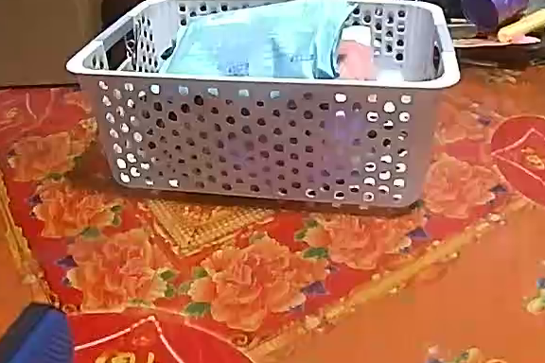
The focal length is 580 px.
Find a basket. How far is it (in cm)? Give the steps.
Location: (258, 138)
Edge pixels: (88, 96), (438, 106)
Size in pixels = √((438 − 88)² + (106 − 96)²) = 350 px
Real size ≈ 26.9 cm
Depth = focal length × real size ÷ size in pixels = 580 × 26.9 ÷ 350 = 44.6 cm
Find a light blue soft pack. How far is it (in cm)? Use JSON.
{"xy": [290, 40], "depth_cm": 42.6}
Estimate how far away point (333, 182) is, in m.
0.453
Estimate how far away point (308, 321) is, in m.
0.374
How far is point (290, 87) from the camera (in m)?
0.404
